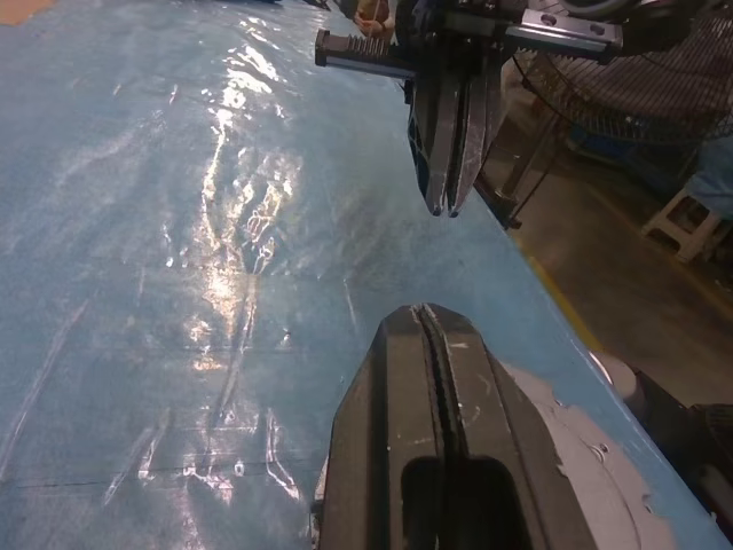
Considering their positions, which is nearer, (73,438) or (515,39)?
(73,438)

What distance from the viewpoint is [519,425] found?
6.5 centimetres

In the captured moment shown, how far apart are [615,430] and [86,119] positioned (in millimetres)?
337

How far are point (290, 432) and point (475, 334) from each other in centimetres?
9.8

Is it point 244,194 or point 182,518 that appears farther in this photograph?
point 244,194

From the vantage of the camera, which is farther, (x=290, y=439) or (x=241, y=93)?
(x=241, y=93)

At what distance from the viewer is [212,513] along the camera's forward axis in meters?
0.130

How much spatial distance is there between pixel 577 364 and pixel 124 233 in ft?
0.758

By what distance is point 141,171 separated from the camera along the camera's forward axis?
247 mm

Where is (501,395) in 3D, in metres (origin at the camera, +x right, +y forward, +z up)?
(0.021, 0.069, -0.018)

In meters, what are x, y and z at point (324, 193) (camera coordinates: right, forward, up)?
(-0.028, 0.284, 0.053)

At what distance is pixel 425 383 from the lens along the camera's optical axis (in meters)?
0.071

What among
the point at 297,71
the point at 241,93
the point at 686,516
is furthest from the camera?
the point at 297,71

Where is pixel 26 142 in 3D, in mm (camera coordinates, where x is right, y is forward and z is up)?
(-185, 238, 73)

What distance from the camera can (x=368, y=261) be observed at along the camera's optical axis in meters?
0.244

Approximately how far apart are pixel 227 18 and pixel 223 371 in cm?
50.8

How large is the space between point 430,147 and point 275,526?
0.141 m

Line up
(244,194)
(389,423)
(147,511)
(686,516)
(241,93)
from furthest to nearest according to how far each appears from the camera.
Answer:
1. (241,93)
2. (244,194)
3. (686,516)
4. (147,511)
5. (389,423)

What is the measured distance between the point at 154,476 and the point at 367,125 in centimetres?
32.7

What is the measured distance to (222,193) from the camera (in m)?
0.252

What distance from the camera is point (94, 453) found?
0.436ft

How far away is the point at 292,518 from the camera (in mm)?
135

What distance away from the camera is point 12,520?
0.116m
